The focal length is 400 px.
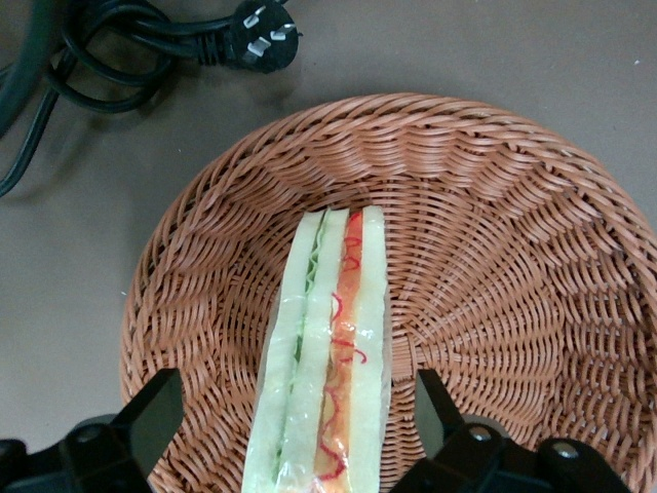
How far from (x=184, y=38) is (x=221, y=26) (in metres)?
0.03

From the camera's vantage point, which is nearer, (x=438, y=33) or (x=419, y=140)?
(x=419, y=140)

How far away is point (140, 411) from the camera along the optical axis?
0.12 m

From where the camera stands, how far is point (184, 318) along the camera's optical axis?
23.0 centimetres

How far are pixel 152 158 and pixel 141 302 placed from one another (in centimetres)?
9.5

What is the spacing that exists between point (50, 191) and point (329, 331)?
208 millimetres

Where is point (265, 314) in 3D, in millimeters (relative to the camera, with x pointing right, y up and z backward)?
(-40, -38, -244)

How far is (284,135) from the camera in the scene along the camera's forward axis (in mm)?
191

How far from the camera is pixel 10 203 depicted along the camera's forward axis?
0.836ft

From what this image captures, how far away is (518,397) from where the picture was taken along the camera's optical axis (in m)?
0.24

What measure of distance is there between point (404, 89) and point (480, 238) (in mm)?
99

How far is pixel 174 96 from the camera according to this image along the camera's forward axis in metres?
0.24

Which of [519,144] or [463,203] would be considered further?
[463,203]

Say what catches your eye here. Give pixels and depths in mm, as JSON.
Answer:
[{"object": "power plug", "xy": [256, 35], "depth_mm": 207}, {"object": "sandwich", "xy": [330, 348], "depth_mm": 170}, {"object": "basket", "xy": [494, 256], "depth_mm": 234}]

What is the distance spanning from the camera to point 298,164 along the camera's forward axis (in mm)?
206

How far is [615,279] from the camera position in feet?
0.67

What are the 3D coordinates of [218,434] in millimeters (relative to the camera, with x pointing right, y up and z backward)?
(-72, -117, -253)
